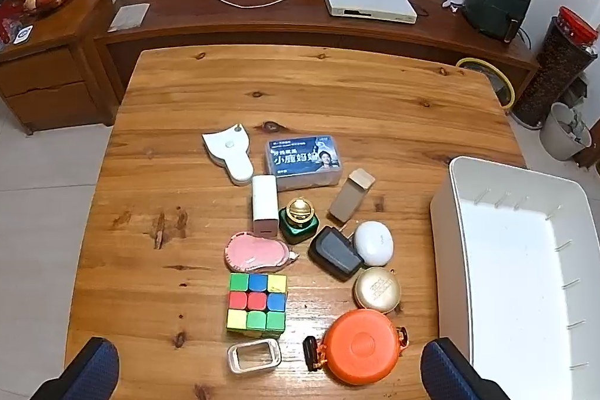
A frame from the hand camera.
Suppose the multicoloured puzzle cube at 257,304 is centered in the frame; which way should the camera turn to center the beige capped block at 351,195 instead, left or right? right
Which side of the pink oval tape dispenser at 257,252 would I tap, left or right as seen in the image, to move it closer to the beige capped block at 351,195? left
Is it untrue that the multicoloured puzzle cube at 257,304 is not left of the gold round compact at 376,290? yes
